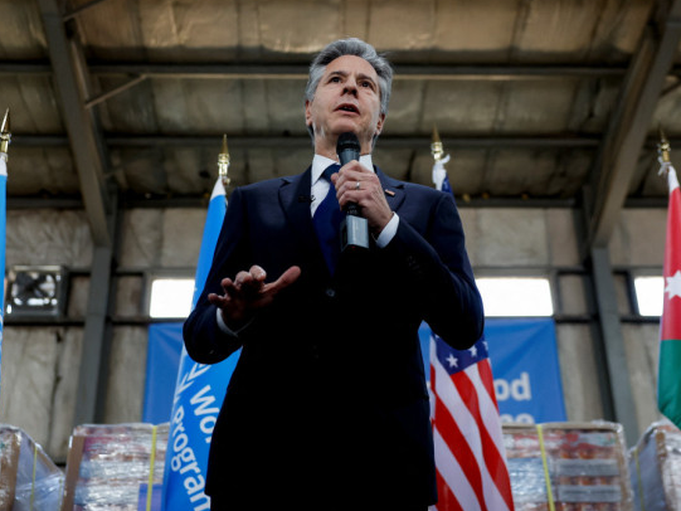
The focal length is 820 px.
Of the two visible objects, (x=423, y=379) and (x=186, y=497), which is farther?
(x=186, y=497)

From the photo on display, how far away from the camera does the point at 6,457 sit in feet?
13.1

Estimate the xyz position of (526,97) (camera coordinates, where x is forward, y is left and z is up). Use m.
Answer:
(7.79, -1.79, 1.52)

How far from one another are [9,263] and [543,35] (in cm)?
559

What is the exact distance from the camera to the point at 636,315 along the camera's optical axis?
26.2ft

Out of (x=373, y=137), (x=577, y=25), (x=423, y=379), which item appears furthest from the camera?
(x=577, y=25)

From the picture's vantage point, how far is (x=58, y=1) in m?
6.53

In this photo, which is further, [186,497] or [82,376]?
[82,376]

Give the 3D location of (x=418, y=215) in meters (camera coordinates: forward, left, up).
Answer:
(1.42, -0.14, 0.07)

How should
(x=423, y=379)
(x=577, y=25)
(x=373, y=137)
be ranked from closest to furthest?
(x=423, y=379)
(x=373, y=137)
(x=577, y=25)

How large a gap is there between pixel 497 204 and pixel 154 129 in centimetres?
363

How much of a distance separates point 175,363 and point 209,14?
121 inches

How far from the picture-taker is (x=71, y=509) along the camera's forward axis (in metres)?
4.09

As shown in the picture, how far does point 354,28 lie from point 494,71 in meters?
1.31

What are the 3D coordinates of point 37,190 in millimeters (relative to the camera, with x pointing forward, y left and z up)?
(8576, 3159, 676)

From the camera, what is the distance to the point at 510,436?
14.1ft

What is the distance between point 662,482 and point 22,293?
6.29 meters

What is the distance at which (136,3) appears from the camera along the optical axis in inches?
272

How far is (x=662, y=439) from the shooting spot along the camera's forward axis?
4.26m

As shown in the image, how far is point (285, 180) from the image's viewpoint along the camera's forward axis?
1499 millimetres

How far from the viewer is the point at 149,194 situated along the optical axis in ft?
28.5

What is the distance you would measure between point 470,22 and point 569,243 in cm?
271
